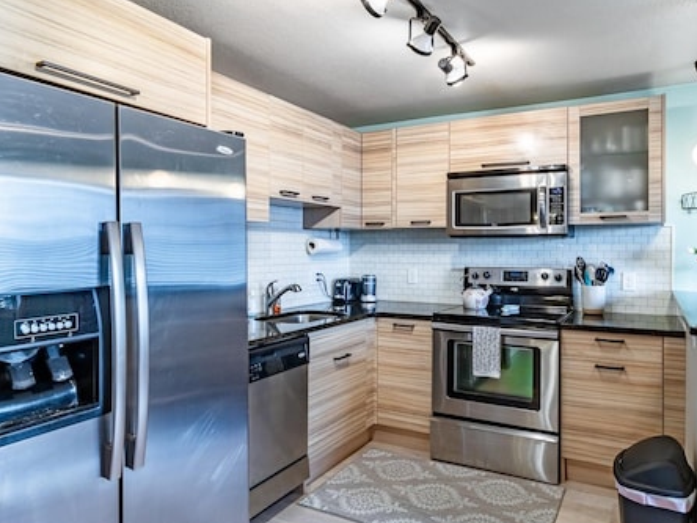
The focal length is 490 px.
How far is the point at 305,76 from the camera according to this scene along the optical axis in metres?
2.94

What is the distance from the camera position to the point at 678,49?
2345 mm

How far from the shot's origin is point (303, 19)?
2.21 m

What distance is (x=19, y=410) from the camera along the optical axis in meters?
1.38

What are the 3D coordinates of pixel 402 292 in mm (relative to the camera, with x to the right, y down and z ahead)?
(451, 253, 3926)

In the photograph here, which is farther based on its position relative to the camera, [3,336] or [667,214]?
[667,214]

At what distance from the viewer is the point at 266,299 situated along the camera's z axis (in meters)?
3.31

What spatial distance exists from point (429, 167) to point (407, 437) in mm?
1870

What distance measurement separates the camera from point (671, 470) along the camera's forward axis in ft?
5.60

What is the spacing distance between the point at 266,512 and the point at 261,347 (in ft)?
2.94

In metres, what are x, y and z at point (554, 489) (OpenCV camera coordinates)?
(1.15, 1.26, 2.61)

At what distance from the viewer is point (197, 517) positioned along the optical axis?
5.93 feet

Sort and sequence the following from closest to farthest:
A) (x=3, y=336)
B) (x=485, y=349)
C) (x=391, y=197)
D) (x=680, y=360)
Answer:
(x=3, y=336)
(x=680, y=360)
(x=485, y=349)
(x=391, y=197)

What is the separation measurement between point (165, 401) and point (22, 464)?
1.35ft

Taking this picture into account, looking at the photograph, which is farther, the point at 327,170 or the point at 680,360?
the point at 327,170

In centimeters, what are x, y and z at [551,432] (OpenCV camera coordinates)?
(116, 97, 268)

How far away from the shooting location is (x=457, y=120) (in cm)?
351

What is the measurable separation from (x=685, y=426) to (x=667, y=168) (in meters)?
1.59

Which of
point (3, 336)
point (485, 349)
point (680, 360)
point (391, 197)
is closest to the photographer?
point (3, 336)

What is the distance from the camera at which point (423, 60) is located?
2618mm

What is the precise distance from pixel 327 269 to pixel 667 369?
244 centimetres

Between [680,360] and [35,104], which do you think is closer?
[35,104]

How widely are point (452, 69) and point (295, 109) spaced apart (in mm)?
1095
